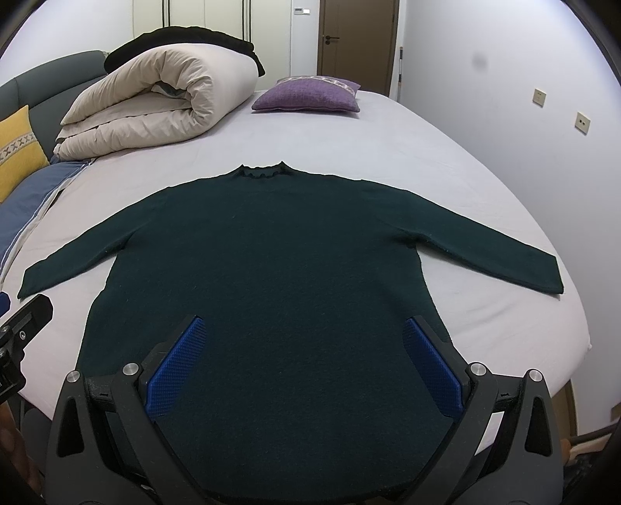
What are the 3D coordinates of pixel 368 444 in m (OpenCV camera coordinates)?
(0.056, 0.180, 0.171)

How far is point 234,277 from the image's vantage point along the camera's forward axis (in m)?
0.308

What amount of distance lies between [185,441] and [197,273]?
22.0 centimetres

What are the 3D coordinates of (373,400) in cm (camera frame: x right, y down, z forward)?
(6.4, 14.6, 20.4)

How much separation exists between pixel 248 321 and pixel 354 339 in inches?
4.87

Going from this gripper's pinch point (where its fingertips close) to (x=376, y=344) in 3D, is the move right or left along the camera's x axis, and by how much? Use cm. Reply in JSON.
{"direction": "right", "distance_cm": 7.5}

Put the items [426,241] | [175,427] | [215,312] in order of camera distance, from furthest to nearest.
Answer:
[426,241] > [215,312] > [175,427]

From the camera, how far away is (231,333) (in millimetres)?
254

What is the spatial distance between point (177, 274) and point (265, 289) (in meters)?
0.135

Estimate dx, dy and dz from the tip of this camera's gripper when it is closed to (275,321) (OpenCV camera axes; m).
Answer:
(-0.040, 0.040, 0.139)

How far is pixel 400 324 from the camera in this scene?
0.268 m

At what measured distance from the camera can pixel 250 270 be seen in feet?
1.040

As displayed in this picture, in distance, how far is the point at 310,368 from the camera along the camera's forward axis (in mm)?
230

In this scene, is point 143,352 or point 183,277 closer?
point 143,352

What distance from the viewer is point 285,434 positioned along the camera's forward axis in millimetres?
179

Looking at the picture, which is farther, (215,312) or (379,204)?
(379,204)

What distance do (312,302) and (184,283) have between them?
17.6 centimetres

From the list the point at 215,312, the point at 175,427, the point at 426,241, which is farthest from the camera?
the point at 426,241

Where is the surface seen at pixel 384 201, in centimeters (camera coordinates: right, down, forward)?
(14.6, -10.5, 44.3)

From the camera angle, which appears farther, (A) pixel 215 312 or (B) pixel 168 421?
(A) pixel 215 312

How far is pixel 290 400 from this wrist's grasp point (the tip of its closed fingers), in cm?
13.2

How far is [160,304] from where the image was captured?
0.883 feet

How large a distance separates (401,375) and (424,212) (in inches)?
12.60

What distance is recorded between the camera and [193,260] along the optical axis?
0.325m

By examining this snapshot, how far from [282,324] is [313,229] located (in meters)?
0.170

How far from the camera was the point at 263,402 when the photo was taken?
0.662ft

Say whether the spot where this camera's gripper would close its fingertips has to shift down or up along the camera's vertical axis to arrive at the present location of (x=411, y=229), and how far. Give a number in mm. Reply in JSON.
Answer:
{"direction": "up", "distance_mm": 81}
